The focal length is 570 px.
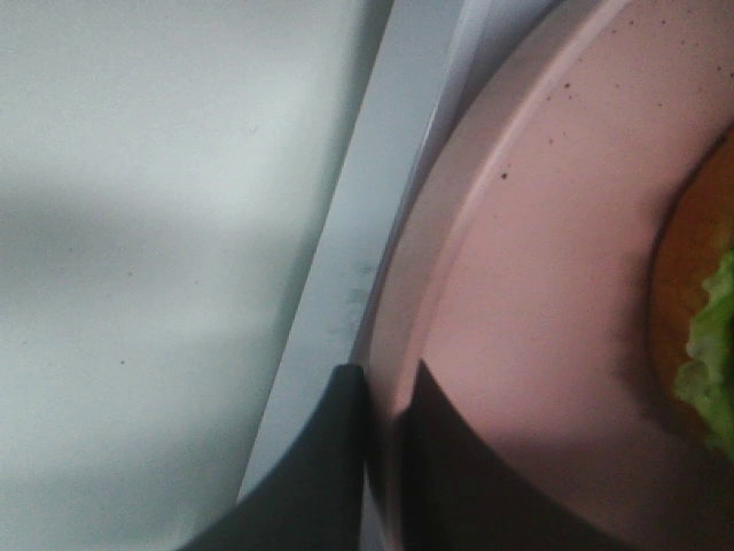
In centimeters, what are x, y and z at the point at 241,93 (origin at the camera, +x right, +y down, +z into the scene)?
(-3.4, -4.3, 15.3)

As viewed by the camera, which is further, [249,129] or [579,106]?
[249,129]

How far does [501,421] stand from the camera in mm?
141

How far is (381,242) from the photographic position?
139 millimetres

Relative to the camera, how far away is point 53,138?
13.1cm

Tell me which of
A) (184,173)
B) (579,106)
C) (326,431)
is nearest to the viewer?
(326,431)

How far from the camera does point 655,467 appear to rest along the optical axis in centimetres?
16.0

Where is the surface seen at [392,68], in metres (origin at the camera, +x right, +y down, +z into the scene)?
(0.006, -0.047, 0.146)

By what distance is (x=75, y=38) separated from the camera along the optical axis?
128 millimetres

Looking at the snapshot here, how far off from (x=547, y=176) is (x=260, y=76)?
3.16 inches

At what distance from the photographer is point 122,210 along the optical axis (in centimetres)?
14.4

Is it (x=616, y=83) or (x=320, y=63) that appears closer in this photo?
(x=616, y=83)

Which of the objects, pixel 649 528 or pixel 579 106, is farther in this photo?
pixel 649 528

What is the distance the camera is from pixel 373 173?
14.5 centimetres

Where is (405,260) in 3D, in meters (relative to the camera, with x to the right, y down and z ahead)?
(0.007, 0.001, 0.101)

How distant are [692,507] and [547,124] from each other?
12.0cm

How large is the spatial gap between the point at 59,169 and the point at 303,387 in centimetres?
7.9

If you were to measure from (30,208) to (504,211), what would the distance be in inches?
4.20

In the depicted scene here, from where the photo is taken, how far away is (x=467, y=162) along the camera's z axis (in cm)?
9.2

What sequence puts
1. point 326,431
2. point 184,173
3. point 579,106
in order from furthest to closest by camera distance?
point 184,173, point 579,106, point 326,431

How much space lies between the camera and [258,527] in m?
0.066

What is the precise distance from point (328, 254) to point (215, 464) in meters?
0.080

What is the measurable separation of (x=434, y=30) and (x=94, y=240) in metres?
0.096
